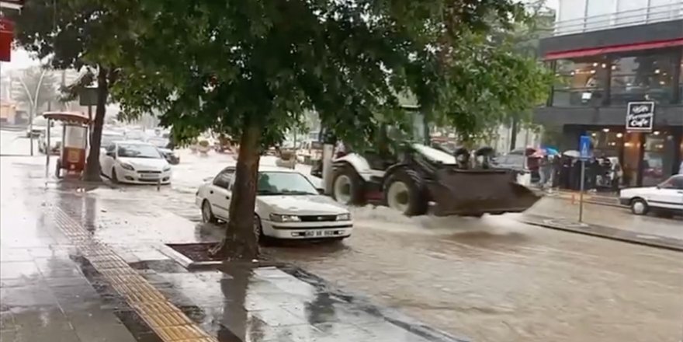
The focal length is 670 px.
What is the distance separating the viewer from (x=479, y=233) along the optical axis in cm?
1085

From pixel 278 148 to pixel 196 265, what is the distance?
4.98 feet

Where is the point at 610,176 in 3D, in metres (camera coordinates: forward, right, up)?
(6.20, 2.48, -0.05)

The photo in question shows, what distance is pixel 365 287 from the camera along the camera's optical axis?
6812 mm

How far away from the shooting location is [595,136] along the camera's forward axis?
20.0ft

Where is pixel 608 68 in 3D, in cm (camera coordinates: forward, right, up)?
(579, 230, 88)

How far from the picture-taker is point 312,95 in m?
6.23

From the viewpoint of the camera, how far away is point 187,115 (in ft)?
21.0

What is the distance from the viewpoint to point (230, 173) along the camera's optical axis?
10094mm

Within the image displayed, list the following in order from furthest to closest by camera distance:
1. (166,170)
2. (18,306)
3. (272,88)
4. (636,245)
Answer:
(166,170) → (636,245) → (272,88) → (18,306)

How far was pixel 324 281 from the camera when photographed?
6.70 m

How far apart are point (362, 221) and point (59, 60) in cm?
756

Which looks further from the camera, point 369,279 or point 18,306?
point 369,279

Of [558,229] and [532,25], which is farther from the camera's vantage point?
[558,229]

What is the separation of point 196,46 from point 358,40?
148 cm

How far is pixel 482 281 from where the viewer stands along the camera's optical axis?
7.29 metres

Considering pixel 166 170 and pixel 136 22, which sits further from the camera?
pixel 166 170

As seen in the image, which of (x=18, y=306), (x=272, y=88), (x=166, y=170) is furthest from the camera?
(x=166, y=170)

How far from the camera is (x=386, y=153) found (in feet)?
23.6

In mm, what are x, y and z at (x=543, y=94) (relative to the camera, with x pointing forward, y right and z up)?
(6387, 1923, 727)

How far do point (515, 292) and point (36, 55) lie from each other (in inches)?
401

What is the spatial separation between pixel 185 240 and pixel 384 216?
14.0 feet

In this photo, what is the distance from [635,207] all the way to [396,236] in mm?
4114
